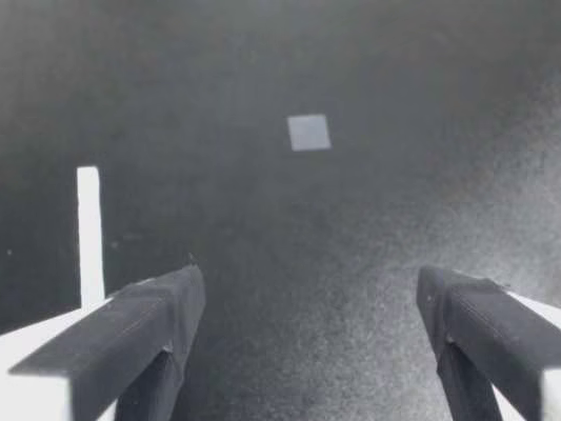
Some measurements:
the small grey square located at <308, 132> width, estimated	18 millimeters
